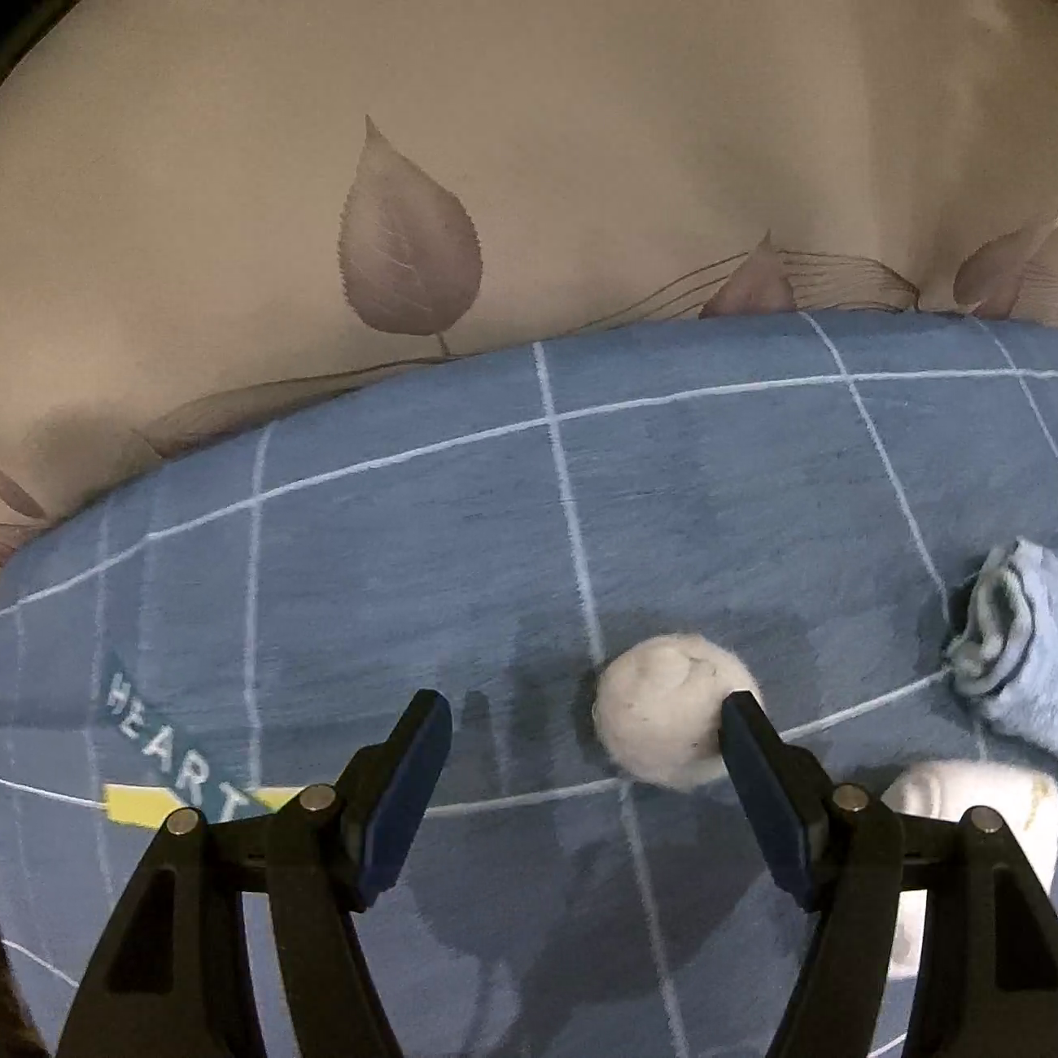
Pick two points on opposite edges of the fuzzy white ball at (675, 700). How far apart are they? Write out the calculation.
Physical size ≈ 3.9 cm
Edges: (635, 777), (707, 641)
Size in the image = sqrt((707 - 635)^2 + (777 - 641)^2) = 154 px
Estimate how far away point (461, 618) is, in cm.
15.1
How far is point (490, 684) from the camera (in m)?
0.14
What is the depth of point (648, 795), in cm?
12.9
